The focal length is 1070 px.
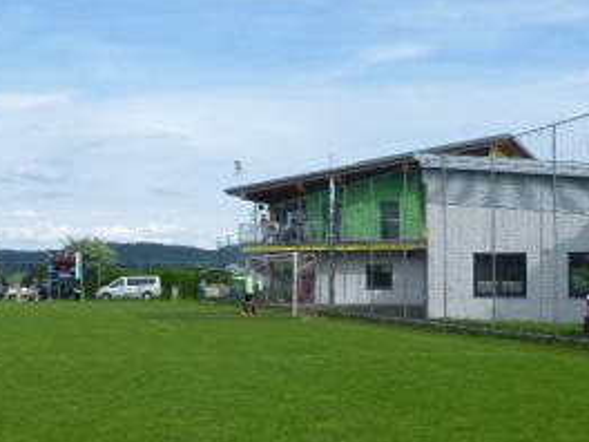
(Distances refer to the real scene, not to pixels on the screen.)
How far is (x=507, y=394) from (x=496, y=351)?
24.4 feet

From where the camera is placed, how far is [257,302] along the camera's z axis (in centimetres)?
5065

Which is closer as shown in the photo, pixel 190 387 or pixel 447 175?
pixel 190 387

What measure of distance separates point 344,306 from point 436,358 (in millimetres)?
22110

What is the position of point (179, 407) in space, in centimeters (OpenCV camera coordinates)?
(-128, 207, 1171)

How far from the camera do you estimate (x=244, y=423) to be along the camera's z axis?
10.5 meters

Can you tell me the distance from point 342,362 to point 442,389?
4.33 metres

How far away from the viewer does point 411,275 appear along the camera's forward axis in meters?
43.1

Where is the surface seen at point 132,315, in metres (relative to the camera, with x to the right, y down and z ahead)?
(-6.00, 3.52, 39.14)

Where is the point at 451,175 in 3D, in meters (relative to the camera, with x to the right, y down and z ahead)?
(4.86, -1.40, 33.60)

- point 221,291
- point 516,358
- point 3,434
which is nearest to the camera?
point 3,434

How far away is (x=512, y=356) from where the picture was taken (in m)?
19.5

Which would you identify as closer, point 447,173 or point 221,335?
point 221,335

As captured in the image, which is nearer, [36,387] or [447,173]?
[36,387]

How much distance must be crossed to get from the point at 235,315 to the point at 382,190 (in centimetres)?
773

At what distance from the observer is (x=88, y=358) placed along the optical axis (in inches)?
730

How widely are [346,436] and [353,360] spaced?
8687mm

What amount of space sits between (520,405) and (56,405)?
5257 millimetres

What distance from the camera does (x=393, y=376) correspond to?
50.8 feet

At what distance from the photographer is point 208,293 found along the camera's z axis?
6358cm

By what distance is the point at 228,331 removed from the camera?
2810 cm

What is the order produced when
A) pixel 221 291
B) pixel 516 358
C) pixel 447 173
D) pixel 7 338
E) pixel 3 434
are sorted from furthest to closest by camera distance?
1. pixel 221 291
2. pixel 447 173
3. pixel 7 338
4. pixel 516 358
5. pixel 3 434

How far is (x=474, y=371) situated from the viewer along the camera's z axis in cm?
1629
